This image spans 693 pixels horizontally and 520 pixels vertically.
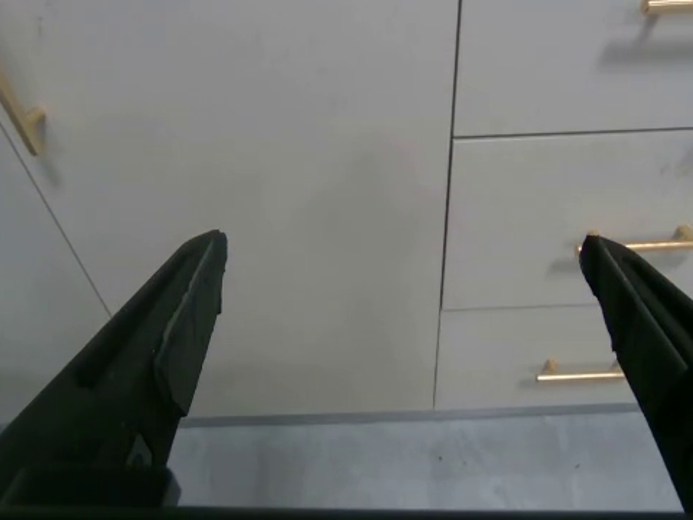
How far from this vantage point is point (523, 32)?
1.047 feet

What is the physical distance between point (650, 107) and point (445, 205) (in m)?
0.176

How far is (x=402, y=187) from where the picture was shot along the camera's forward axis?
400 millimetres

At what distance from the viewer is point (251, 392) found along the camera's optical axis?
60.2cm

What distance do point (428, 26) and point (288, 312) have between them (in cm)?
30.8

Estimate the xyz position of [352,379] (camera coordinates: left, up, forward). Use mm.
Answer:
(-9, -145, 575)

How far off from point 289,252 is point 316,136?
0.399 feet

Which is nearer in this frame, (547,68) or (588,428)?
(547,68)

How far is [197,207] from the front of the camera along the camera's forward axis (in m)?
0.422

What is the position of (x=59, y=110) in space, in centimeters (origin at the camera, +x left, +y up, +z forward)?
(21.8, 11.4, 37.0)

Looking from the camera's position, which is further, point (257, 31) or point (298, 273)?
point (298, 273)

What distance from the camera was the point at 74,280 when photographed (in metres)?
0.486

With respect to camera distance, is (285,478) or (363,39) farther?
(285,478)

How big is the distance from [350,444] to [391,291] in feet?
1.166

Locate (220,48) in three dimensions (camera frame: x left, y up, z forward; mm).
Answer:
(88, 149, 335)

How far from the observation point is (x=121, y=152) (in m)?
0.391

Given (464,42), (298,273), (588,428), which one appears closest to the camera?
(464,42)

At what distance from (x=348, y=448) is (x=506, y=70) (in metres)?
0.587

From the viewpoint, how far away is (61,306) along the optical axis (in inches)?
20.08

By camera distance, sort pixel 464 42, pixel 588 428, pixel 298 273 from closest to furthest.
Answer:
pixel 464 42 → pixel 298 273 → pixel 588 428

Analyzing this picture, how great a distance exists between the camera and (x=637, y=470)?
0.638 meters

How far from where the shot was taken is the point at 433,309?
1.616ft

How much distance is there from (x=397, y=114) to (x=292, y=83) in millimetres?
82
